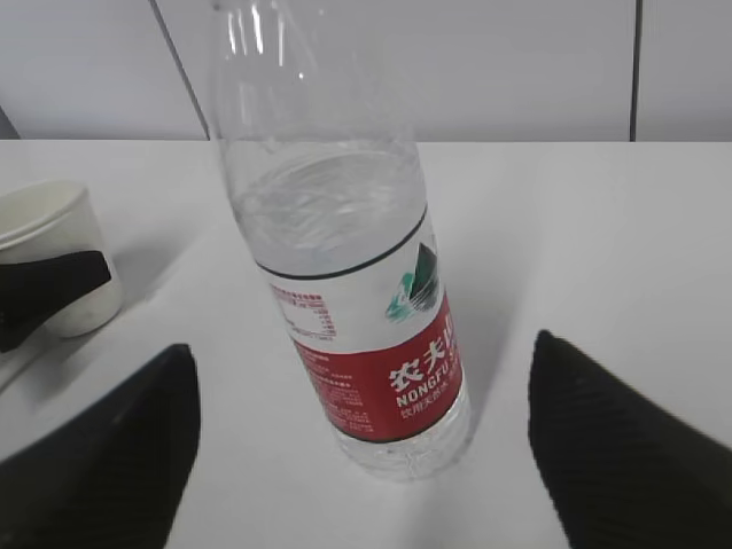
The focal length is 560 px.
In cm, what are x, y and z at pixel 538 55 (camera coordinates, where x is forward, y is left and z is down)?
(41.1, -12.7, -16.1)

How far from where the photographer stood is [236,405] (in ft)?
1.02

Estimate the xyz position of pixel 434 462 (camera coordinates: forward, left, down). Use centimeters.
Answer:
(24.7, -3.0, 8.1)

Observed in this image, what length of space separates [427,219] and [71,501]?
5.71 inches

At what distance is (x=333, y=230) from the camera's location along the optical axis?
0.555 feet

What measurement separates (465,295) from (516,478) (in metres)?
0.12

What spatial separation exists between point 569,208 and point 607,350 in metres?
0.12

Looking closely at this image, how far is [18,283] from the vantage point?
1.068 ft

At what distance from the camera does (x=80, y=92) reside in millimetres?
659

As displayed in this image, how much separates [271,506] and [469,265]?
0.596 feet

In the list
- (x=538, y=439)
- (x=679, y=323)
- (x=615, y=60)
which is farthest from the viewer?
(x=615, y=60)

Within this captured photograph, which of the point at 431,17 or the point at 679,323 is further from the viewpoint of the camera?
the point at 431,17

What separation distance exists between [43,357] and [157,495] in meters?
0.35

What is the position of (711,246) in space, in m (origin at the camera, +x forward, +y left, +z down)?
(0.320, -0.196, -0.016)

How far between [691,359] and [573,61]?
0.776 ft

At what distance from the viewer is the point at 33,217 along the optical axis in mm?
359

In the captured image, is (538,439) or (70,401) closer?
(538,439)

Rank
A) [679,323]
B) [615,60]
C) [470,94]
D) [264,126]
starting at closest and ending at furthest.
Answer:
1. [264,126]
2. [679,323]
3. [615,60]
4. [470,94]

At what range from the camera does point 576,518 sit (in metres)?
0.09

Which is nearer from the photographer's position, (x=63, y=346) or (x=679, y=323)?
(x=679, y=323)

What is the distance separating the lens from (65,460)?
7.5cm

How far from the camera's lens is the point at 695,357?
0.880ft

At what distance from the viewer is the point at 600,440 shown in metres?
0.09
